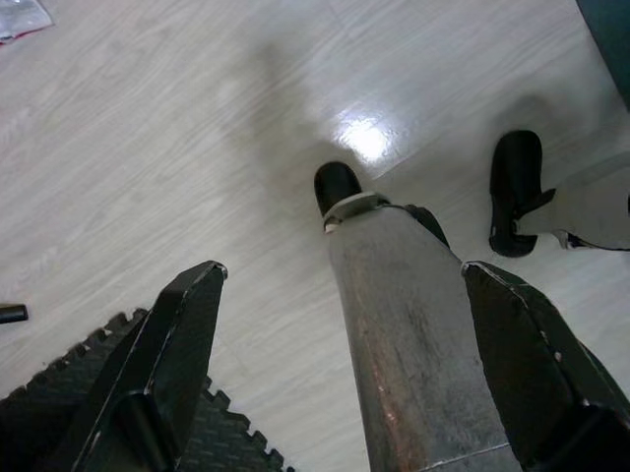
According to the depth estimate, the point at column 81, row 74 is 22 in from the camera.
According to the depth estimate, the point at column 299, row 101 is 22 in from the camera.
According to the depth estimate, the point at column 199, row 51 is 22 in from the camera.
